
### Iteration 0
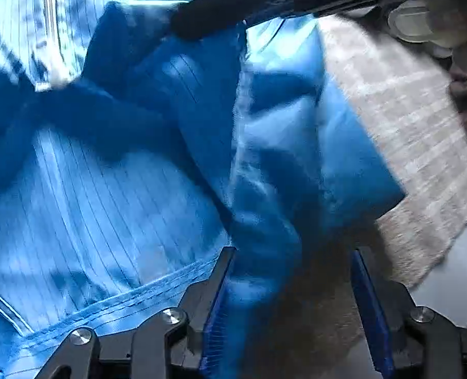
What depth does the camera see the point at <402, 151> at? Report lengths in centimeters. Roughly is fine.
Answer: The distance between the camera and the point at <402, 151> comes out to 22 centimeters.
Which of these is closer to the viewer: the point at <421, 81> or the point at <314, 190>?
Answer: Weighing the point at <421, 81> against the point at <314, 190> for camera distance, the nearer is the point at <314, 190>.
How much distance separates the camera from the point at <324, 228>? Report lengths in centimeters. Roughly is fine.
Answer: The point at <324, 228> sits 16 centimeters from the camera.
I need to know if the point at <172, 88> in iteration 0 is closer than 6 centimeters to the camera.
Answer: no
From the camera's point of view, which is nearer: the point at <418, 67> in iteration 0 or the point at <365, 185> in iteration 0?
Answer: Weighing the point at <418, 67> in iteration 0 against the point at <365, 185> in iteration 0 for camera distance, the nearer is the point at <365, 185> in iteration 0.

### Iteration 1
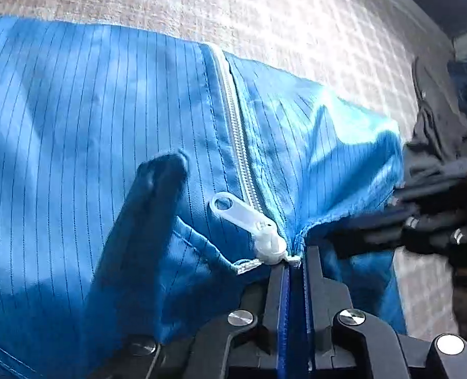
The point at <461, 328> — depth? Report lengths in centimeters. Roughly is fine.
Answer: The point at <461, 328> is at a depth of 31 centimeters.
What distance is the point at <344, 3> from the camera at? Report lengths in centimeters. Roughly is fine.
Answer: The distance from the camera to the point at <344, 3> is 40 centimeters.
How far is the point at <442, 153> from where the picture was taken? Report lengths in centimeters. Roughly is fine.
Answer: From the lens, the point at <442, 153> is about 40 centimeters away.
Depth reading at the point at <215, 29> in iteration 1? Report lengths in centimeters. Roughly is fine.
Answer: The distance between the lens and the point at <215, 29> in iteration 1 is 25 centimeters.
